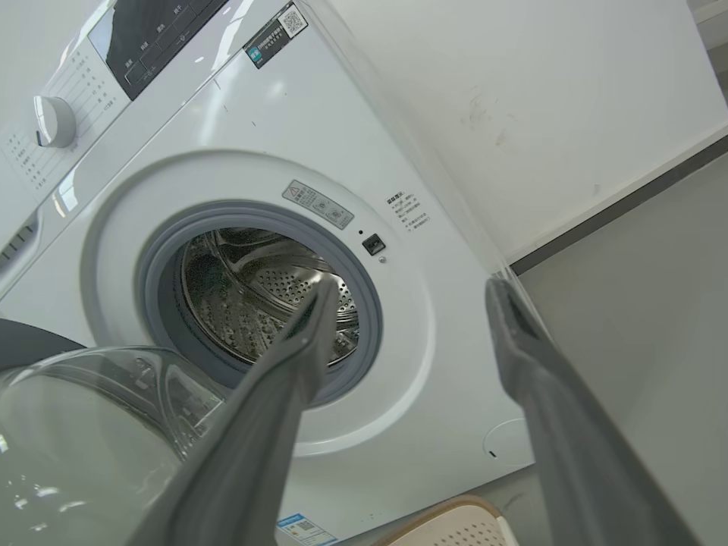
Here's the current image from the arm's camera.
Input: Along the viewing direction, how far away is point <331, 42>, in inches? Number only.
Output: 14.2
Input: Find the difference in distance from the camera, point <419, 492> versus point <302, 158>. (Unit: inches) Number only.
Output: 9.5
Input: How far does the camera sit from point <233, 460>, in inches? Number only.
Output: 2.6
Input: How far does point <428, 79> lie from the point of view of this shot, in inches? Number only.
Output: 34.6
